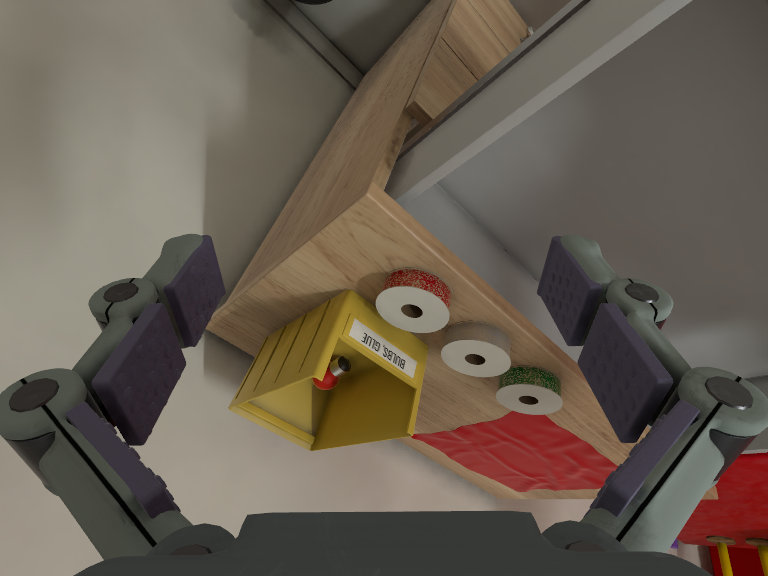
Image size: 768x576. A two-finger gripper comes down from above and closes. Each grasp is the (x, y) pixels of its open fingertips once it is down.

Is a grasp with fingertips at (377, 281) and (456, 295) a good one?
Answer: Yes

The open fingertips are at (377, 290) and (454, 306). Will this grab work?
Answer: Yes

